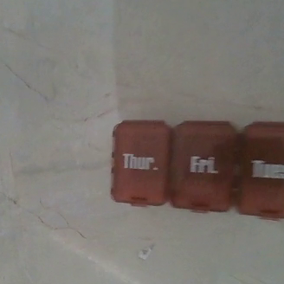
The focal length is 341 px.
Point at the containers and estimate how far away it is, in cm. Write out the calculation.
Pixel: (222, 167)
Edges: (198, 211), (206, 121)
Size in pixels = sqrt((206 - 198)^2 + (211 - 121)^2) = 90 px
Actual size ≈ 4.0 cm
Depth = focal length * actual size / size in pixels = 341 * 4.0 / 90 = 15.2 cm
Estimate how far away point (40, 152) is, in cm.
20.6
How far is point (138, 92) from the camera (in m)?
0.179
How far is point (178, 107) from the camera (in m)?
0.172
